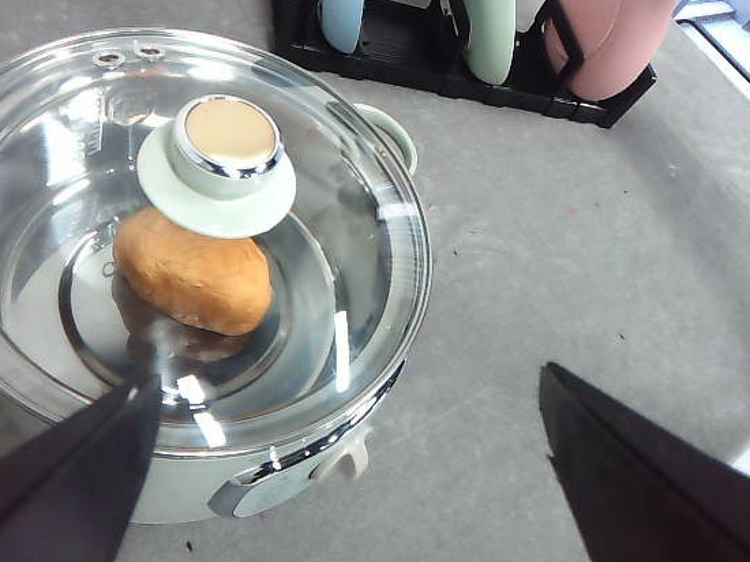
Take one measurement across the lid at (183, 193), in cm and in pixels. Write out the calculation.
Physical span: about 20.4 cm
Edge pixels: (130, 373), (229, 41)
Span in pixels = sqrt((229 - 130)^2 + (373 - 41)^2) = 346 px
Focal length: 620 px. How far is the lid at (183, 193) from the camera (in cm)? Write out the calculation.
Distance from the camera = focal length * physical span / span in pixels = 620 * 20.4 / 346 = 36.6 cm
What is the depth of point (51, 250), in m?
0.362
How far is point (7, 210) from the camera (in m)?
0.321
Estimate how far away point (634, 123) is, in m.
0.761
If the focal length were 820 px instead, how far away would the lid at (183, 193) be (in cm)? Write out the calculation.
Distance from the camera = focal length * physical span / span in pixels = 820 * 20.4 / 346 = 48.3 cm
